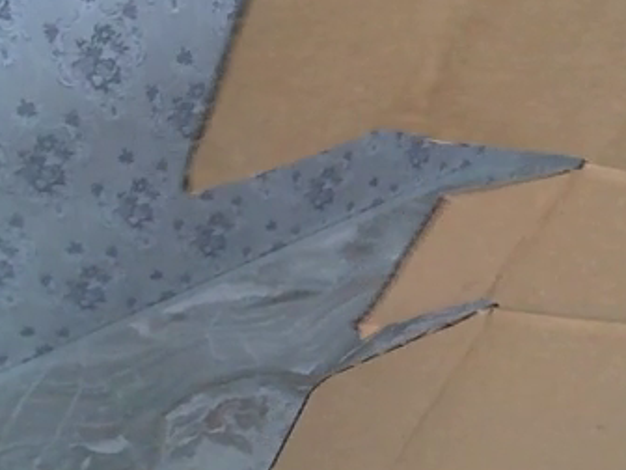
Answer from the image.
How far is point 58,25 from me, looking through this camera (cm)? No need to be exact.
47 centimetres
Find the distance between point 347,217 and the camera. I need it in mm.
722 millimetres
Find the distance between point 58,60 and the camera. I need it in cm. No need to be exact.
48 centimetres
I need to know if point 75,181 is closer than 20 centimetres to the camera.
No
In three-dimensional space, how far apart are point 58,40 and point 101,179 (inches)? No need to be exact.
5 inches
